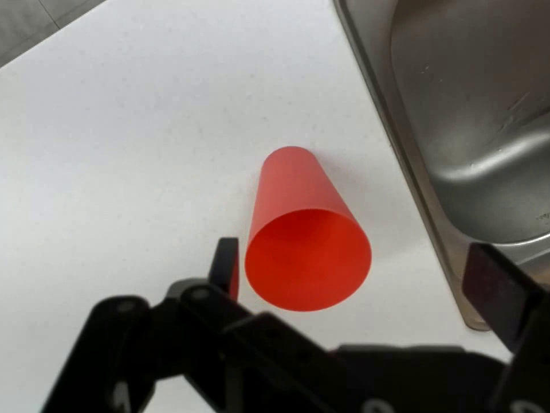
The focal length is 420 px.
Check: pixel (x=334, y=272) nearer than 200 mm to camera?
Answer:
nope
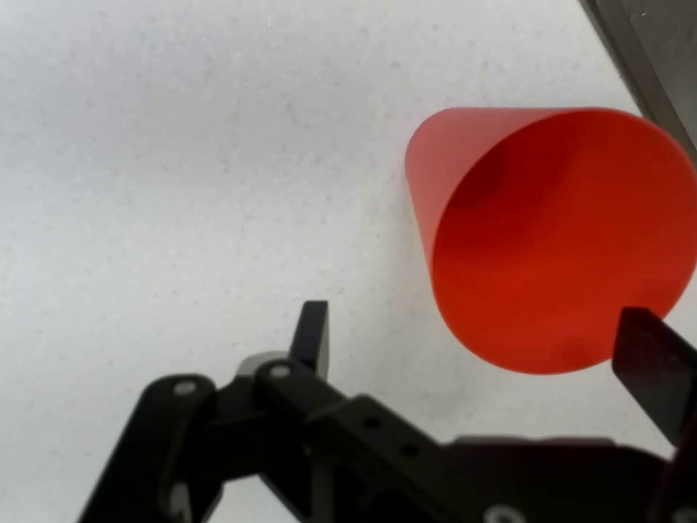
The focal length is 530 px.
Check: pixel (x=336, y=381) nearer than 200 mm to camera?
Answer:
nope
